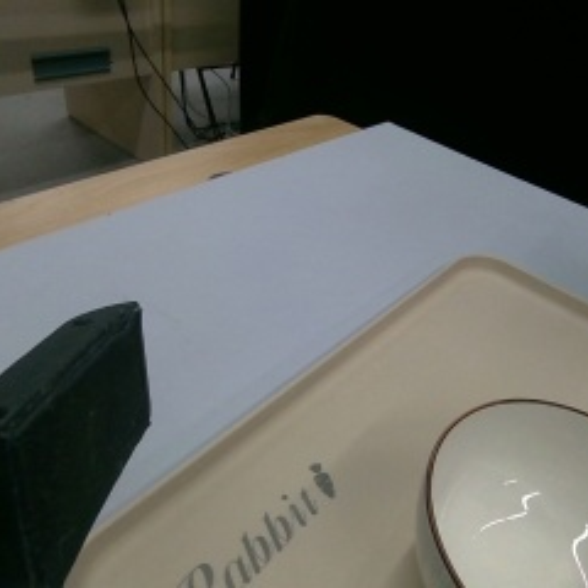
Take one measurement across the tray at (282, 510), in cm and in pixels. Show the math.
Actual span ≈ 10.2 cm
Opposite edges: (290, 383), (412, 545)
Apparent span = √((412 − 290)² + (545 − 383)²) = 203 px
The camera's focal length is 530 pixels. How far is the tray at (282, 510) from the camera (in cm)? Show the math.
Depth = focal length × actual span / apparent span = 530 × 10.2 / 203 = 26.6 cm
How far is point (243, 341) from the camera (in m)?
0.333
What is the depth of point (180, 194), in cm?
46.0
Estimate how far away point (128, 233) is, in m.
0.404
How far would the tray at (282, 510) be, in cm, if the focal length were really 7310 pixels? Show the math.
Depth = focal length × actual span / apparent span = 7310 × 10.2 / 203 = 367.3 cm
